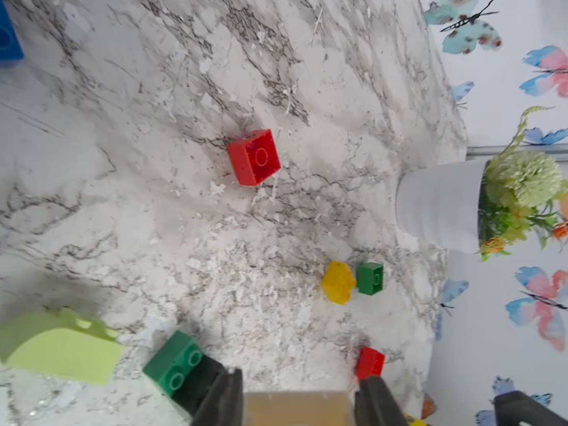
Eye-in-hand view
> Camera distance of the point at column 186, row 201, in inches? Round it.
Approximately 10 inches.
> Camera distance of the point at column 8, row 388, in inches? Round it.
Approximately 7 inches.
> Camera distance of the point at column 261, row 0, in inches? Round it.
Approximately 11 inches.
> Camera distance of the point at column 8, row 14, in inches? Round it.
Approximately 6 inches.
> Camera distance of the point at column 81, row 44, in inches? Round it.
Approximately 7 inches.
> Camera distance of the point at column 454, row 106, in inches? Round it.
Approximately 27 inches.
